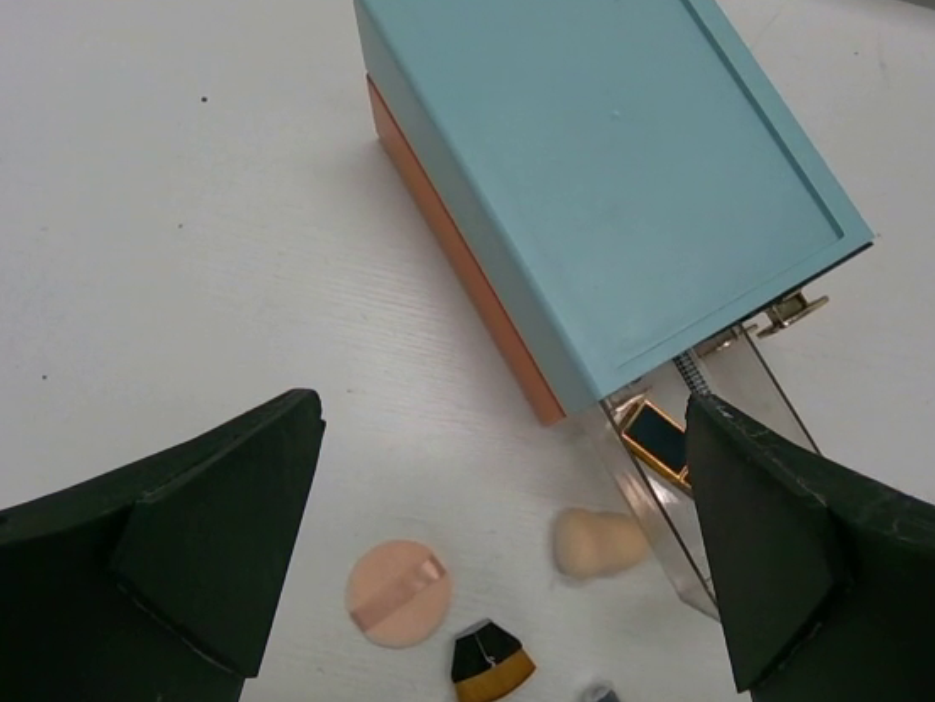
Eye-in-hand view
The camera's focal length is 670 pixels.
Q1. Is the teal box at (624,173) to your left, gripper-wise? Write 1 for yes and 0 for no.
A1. 0

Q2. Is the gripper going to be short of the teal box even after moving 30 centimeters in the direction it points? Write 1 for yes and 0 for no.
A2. 0

